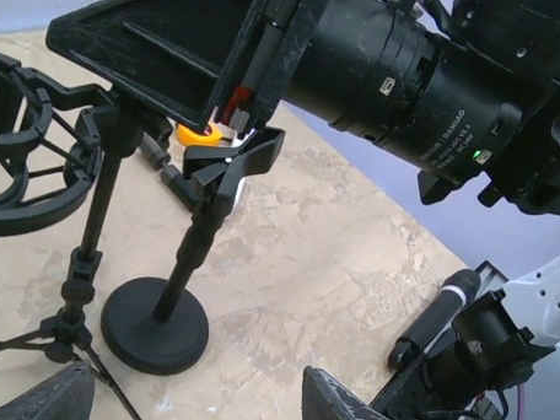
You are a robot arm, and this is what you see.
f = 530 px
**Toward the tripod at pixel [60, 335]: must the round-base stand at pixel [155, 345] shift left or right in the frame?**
Left.

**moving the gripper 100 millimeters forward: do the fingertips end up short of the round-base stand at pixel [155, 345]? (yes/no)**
Yes.

